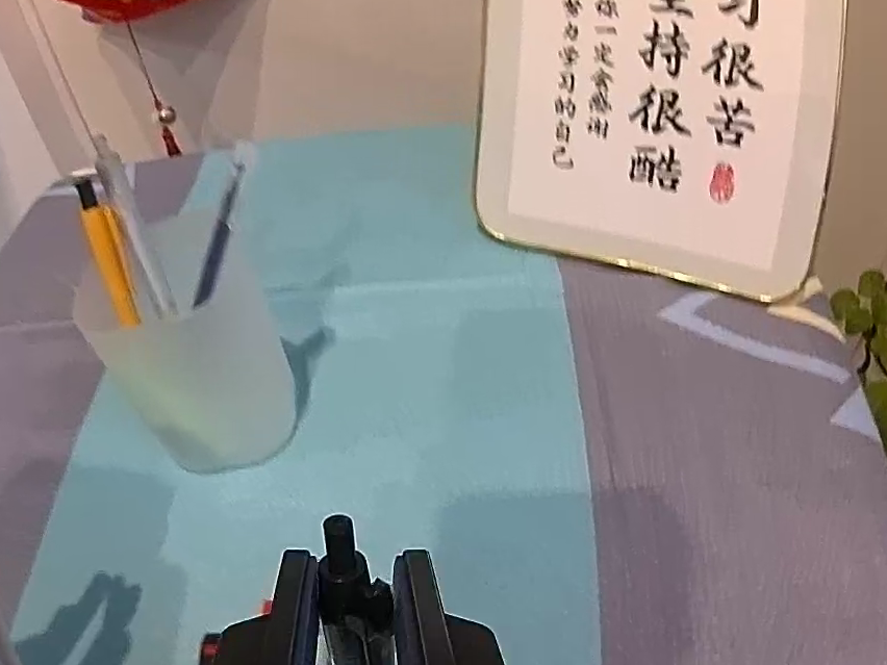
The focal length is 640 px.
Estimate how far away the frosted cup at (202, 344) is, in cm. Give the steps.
Real size ≈ 6.9 cm
Endpoints: (123, 393), (267, 305)
Apparent size = √((267 − 123)² + (393 − 305)²) = 169 px
Distance = focal length × real size ÷ apparent size = 640 × 6.9 ÷ 169 = 26.1 cm
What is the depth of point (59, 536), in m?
0.281
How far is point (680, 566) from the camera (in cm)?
22.0
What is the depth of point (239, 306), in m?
0.236
